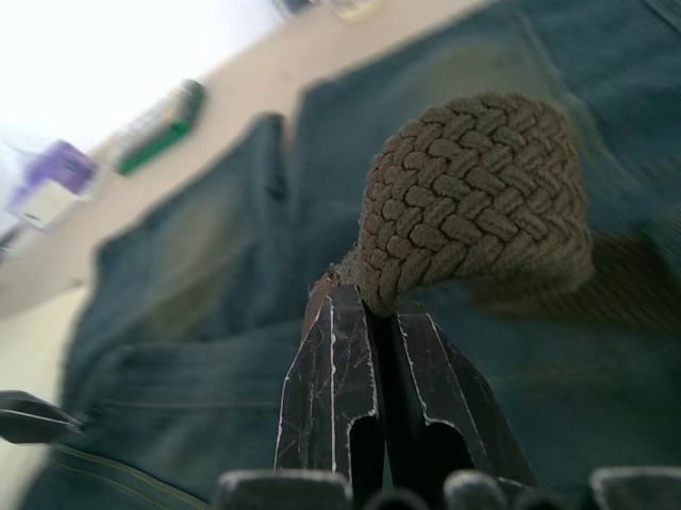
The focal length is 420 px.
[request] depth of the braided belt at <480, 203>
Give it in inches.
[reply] Around 2.7 in
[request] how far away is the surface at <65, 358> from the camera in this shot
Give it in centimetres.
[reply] Around 38.6 cm
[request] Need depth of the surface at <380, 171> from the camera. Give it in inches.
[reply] Around 3.2 in
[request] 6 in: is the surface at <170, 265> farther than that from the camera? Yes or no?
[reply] Yes
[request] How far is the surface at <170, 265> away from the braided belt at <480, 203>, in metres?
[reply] Around 0.340 m
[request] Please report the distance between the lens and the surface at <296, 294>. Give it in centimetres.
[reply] Around 24.6 cm
